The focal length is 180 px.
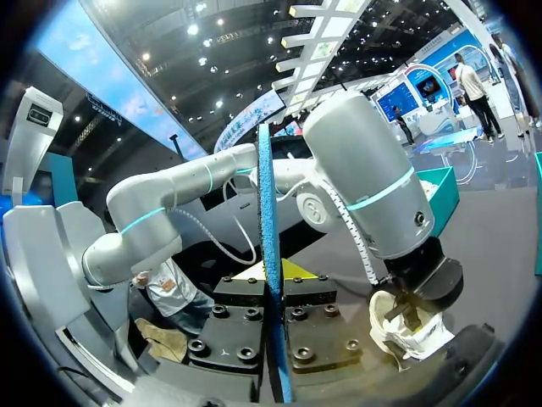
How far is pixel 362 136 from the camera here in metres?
0.147

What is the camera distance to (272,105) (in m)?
6.275

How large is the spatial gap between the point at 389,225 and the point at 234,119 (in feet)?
22.926

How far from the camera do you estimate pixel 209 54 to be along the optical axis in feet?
12.685

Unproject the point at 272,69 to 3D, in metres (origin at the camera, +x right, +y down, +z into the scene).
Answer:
(-0.104, -4.694, 5.505)

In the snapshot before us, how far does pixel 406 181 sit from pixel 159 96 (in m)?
6.314

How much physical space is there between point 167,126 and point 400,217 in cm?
697.0

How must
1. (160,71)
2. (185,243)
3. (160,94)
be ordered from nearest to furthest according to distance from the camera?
1. (185,243)
2. (160,71)
3. (160,94)

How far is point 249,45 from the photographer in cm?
415.0

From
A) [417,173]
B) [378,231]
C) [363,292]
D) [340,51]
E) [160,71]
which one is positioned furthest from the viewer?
[340,51]

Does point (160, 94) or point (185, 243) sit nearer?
point (185, 243)

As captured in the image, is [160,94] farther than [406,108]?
No

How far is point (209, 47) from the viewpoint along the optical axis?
3645mm

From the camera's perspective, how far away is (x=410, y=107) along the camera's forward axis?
4.699 metres

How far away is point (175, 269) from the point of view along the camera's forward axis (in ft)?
3.670

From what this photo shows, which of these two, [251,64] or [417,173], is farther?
[251,64]

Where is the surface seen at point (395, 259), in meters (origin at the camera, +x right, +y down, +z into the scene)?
(0.144, 0.077, 0.168)

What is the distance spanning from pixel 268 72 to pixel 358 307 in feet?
23.481

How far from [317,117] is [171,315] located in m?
1.426

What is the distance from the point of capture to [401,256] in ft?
0.523

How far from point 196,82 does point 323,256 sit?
611.0cm

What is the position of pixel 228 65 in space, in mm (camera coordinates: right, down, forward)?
(-1515, -4188, 4569)

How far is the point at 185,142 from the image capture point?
607.6 centimetres
